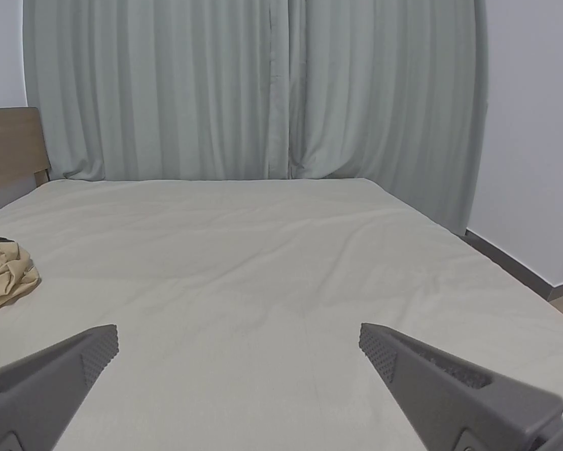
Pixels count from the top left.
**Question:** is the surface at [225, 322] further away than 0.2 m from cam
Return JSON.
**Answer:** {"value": true}

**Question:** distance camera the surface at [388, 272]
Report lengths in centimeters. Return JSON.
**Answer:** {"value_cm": 64.8}

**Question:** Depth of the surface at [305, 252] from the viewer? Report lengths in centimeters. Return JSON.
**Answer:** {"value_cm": 72.4}

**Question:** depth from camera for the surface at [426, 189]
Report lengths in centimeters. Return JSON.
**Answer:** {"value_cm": 157.8}

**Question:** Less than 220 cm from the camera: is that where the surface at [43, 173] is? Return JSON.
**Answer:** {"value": true}

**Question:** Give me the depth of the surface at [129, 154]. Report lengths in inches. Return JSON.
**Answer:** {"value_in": 52.0}

